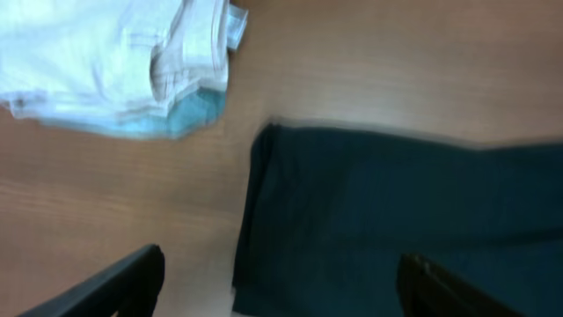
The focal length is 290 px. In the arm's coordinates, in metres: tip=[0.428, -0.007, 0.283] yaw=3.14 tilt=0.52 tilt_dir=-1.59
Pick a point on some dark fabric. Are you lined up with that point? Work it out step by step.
Dark fabric: at (362, 197)
Going straight down, the gripper lands at: (280, 198)
Error right in the image ~ 0.111 m
Error up in the image ~ 0.001 m
Image right, in the arm's axes = (cos(yaw), sin(yaw)) = (cos(3.14), sin(3.14)) = (-1.000, 0.002)
Image up, in the arm's axes = (-sin(yaw), cos(yaw)) = (-0.002, -1.000)
Move = error right * image right + error up * image up = 0.111 * (-1.000, 0.002) + 0.001 * (-0.002, -1.000) = (-0.111, -0.001) m
Target = tip + move = (0.428, -0.007) + (-0.111, -0.001) = (0.317, -0.008) m
Distance to move = sqrt((-0.111)**2 + (-0.001)**2) = 0.111 m
Lined up (within 0.02 m)? 0.111 >= 0.02, so no
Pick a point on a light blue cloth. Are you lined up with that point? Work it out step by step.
Light blue cloth: at (196, 111)
Going straight down, the gripper lands at: (280, 198)
Error right in the image ~ -0.100 m
Error up in the image ~ 0.105 m
Image right, in the arm's axes = (cos(yaw), sin(yaw)) = (cos(3.14), sin(3.14)) = (-1.000, 0.002)
Image up, in the arm's axes = (-sin(yaw), cos(yaw)) = (-0.002, -1.000)
Move = error right * image right + error up * image up = -0.100 * (-1.000, 0.002) + 0.105 * (-0.002, -1.000) = (0.100, -0.105) m
Target = tip + move = (0.428, -0.007) + (0.100, -0.105) = (0.528, -0.112) m
Distance to move = sqrt(0.100**2 + (-0.105)**2) = 0.145 m
Lined up (within 0.02 m)? 0.145 >= 0.02, so no
